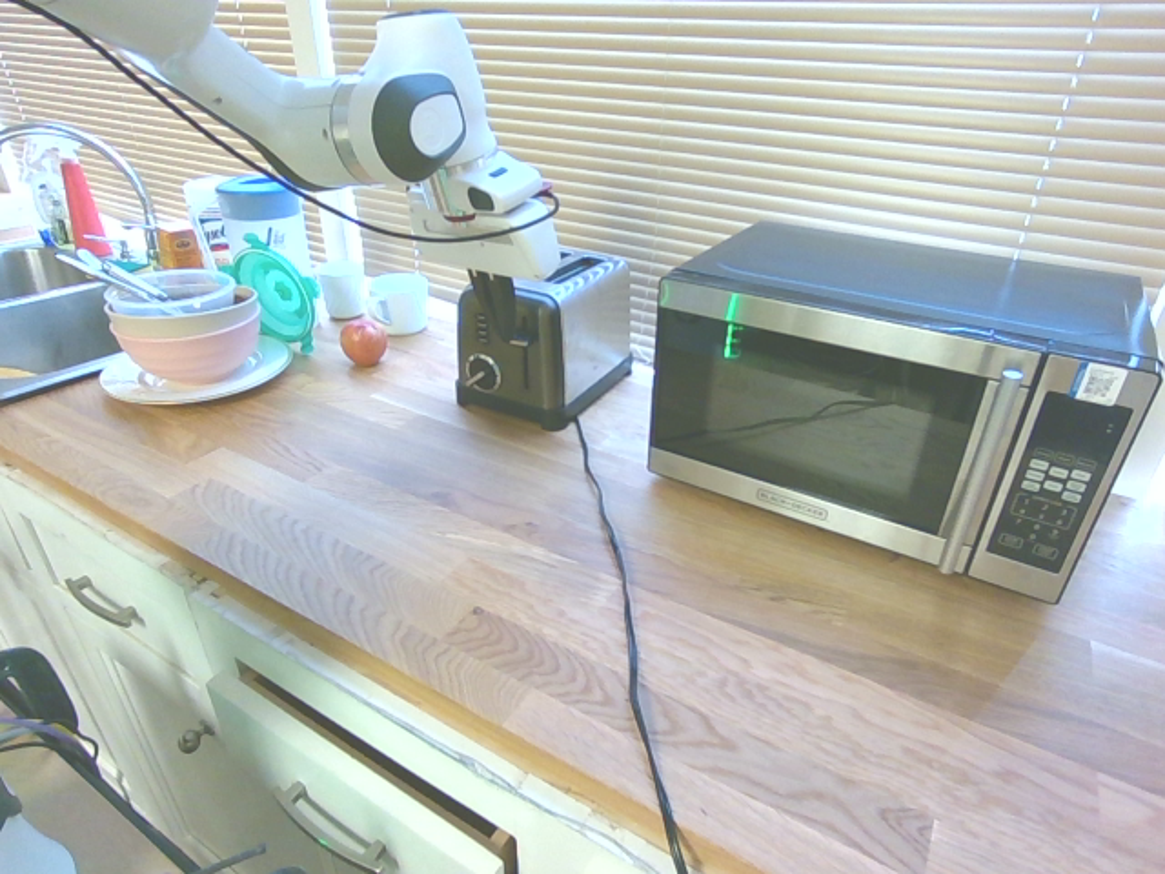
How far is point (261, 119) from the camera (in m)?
0.619
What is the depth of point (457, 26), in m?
0.651
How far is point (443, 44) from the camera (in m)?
0.639
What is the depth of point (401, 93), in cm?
59.2
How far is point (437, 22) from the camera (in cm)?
63.2
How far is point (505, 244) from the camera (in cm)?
74.2
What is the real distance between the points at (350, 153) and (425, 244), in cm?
22.1
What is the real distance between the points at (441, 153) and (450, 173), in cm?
7.1
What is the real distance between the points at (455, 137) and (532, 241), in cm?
11.8
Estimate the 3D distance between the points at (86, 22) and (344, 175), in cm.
23.2
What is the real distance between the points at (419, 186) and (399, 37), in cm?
19.6
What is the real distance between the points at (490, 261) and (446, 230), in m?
0.068
